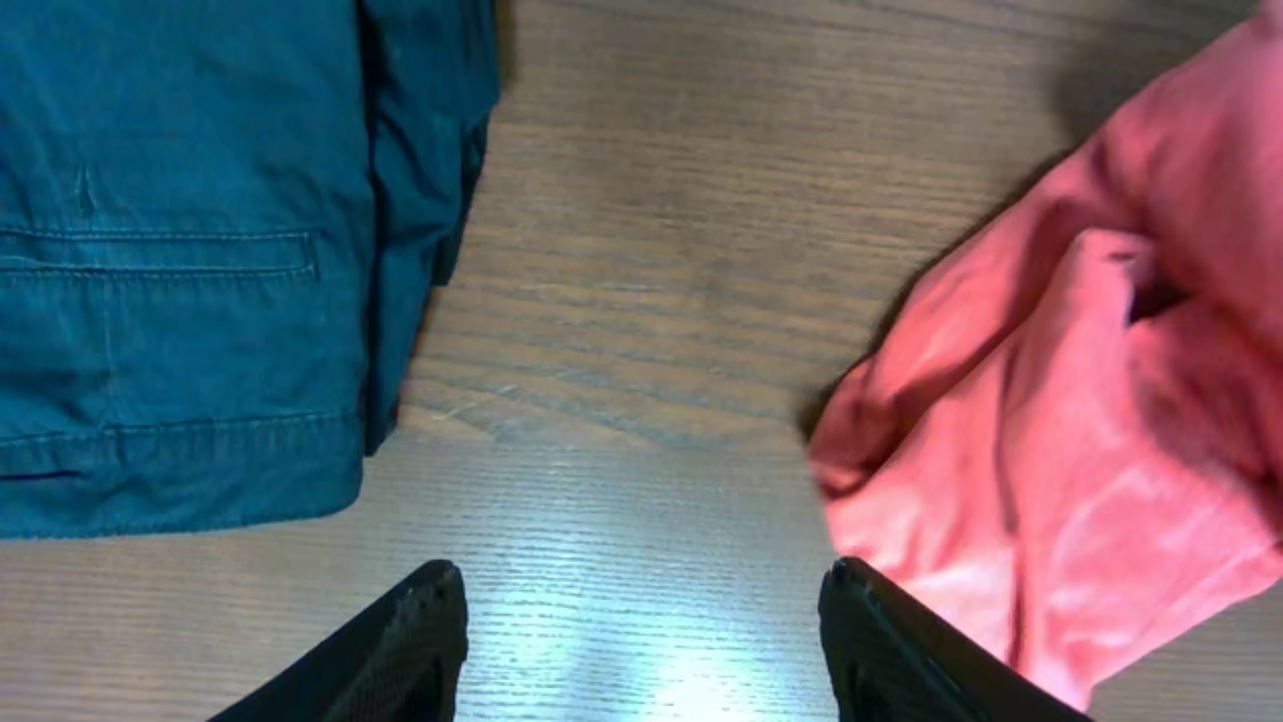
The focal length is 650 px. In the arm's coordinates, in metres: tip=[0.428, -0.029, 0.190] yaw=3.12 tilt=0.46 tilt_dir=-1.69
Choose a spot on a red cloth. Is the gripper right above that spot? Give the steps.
Red cloth: at (1049, 440)
Spot straight below the gripper: (622, 436)
Gap right in the image ~ 0.159 m
Gap up in the image ~ 0.006 m
Image right, in the arm's axes = (cos(yaw), sin(yaw)) = (cos(3.12), sin(3.12)) = (-1.000, 0.022)
Image up, in the arm's axes = (-sin(yaw), cos(yaw)) = (-0.022, -1.000)
Move = gap right * image right + gap up * image up = 0.159 * (-1.000, 0.022) + 0.006 * (-0.022, -1.000) = (-0.159, -0.003) m
New position = tip + move = (0.428, -0.029) + (-0.159, -0.003) = (0.269, -0.032) m
Distance to move = sqrt((-0.159)**2 + (-0.003)**2) = 0.159 m
Lined up (within 0.02 m)? 0.159 >= 0.02, so no
